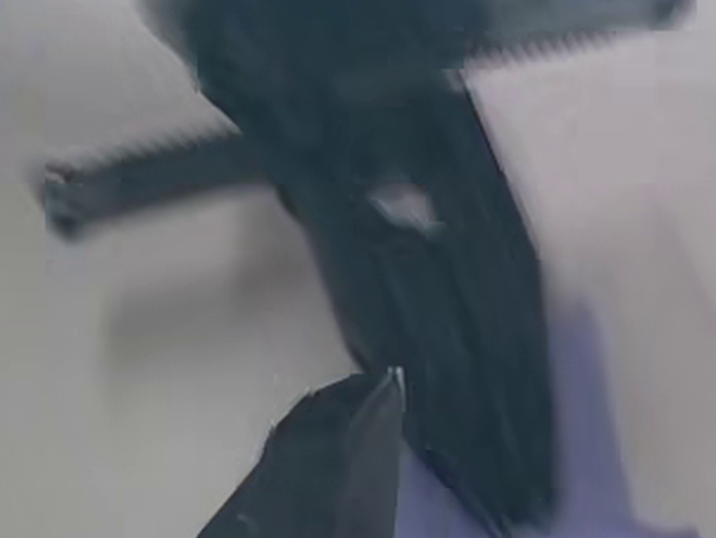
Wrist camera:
I need to know: is point x=476, y=332 nearer the camera than point x=117, y=191 is? yes
Point x=234, y=527 and point x=500, y=22: which is further from the camera? point x=500, y=22
Camera distance of point x=338, y=186? approx. 0.146 m
Checking: how far is point x=415, y=122 from my camera right now? approx. 0.150 m
What's the range from the camera to point x=495, y=270? approx. 0.138 m
